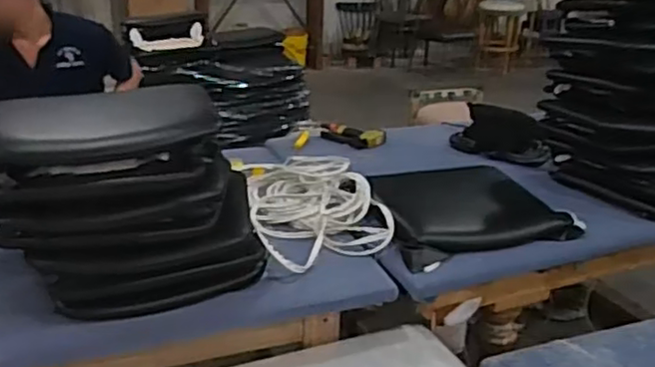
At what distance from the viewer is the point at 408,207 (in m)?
1.761

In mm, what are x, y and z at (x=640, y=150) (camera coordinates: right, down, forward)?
(863, -92, 1834)

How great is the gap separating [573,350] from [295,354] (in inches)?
23.94

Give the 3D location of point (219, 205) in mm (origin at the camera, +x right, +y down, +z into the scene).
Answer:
(-219, 45, 1342)

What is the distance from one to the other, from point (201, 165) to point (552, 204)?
102.1cm

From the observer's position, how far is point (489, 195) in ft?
6.086

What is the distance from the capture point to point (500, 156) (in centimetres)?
224.2

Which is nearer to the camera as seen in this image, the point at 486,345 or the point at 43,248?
the point at 43,248

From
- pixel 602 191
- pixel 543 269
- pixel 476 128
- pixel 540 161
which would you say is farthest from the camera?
pixel 476 128

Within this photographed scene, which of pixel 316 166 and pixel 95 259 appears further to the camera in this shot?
pixel 316 166

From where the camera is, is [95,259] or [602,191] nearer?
[95,259]

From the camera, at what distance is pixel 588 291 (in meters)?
2.632

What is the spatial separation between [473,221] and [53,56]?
140.2 centimetres

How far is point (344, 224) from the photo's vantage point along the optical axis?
5.545 ft

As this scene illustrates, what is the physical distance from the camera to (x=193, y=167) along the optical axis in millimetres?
1257

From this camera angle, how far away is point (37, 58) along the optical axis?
2.099m

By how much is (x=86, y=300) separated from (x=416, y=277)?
2.273 feet

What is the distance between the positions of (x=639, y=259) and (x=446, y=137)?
753mm

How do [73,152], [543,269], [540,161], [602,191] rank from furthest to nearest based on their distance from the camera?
[540,161] > [602,191] > [543,269] > [73,152]

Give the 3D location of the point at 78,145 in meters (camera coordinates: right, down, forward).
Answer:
(-0.453, -0.070, 1.211)

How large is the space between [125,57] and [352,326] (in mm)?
1227

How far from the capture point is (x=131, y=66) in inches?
91.32

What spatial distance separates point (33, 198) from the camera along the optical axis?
1167 millimetres
